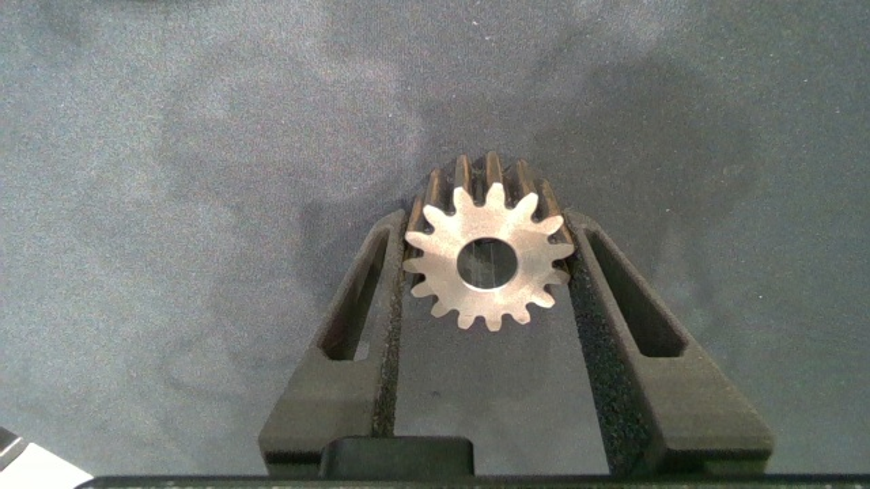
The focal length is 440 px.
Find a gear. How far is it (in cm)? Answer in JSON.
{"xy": [514, 218], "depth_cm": 10.2}
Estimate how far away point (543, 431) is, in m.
0.174
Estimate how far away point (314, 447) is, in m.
0.063
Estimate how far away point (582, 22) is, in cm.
10.5
